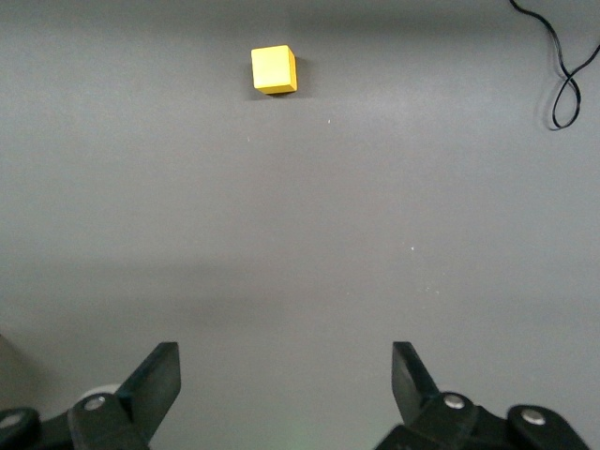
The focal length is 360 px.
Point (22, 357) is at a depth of 24.2 inches.
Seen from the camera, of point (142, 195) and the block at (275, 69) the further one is point (142, 195).
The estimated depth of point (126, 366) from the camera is 24.2 inches.
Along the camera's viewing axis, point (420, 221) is 22.1 inches out.
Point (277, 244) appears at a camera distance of 22.4 inches.
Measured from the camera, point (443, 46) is 20.2 inches away.
